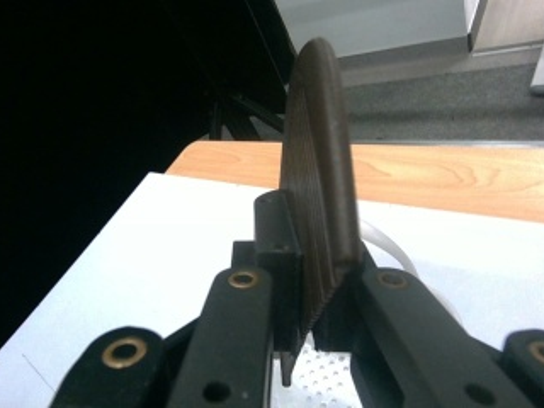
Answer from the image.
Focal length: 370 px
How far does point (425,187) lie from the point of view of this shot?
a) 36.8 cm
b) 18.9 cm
a
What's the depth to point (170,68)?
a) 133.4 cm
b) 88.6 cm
a
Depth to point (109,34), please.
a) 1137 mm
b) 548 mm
a
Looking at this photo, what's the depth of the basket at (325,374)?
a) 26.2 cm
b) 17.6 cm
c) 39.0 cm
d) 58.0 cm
a
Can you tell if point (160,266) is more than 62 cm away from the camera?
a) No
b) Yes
a
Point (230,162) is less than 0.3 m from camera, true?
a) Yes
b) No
b
